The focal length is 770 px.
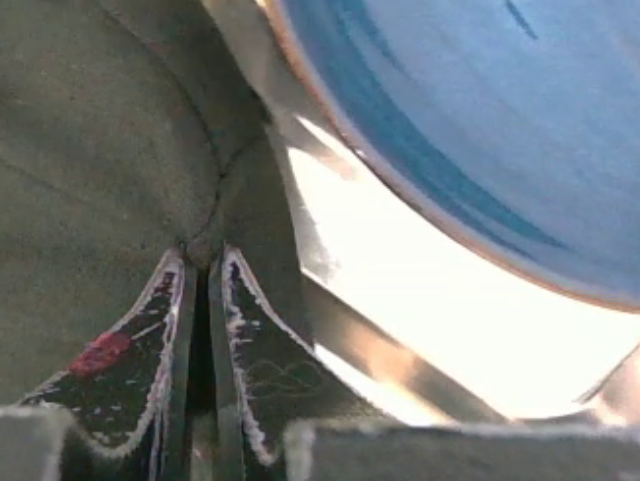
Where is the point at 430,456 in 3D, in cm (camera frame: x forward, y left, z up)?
(3.5, -0.5, -0.9)

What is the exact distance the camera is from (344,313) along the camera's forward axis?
174 mm

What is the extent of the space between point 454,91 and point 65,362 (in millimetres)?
101

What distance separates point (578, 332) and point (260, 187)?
0.268 ft

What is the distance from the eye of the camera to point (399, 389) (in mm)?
183

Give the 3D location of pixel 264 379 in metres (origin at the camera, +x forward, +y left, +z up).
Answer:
(0.086, 0.006, -0.015)

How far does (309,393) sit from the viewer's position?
0.082 m

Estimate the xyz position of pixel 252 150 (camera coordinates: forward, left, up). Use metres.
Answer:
(0.159, 0.014, 0.019)

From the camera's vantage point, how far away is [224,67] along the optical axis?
0.503 ft

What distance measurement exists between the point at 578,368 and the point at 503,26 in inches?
3.52

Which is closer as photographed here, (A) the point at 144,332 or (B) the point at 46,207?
(A) the point at 144,332

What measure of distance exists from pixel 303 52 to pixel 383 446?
0.095 m

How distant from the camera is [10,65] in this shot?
0.147 metres

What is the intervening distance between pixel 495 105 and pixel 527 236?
24mm

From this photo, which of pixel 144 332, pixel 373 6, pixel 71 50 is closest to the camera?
pixel 144 332

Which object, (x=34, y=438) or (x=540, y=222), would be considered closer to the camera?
(x=34, y=438)

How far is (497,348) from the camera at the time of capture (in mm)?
185

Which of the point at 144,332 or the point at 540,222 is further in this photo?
the point at 540,222

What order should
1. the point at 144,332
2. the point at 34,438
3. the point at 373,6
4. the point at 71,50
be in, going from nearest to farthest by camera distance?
the point at 34,438
the point at 144,332
the point at 373,6
the point at 71,50

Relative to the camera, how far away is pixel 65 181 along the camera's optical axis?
15.6 centimetres

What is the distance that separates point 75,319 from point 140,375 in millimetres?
88

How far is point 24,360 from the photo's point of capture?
0.168 metres

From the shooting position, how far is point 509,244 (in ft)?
0.459
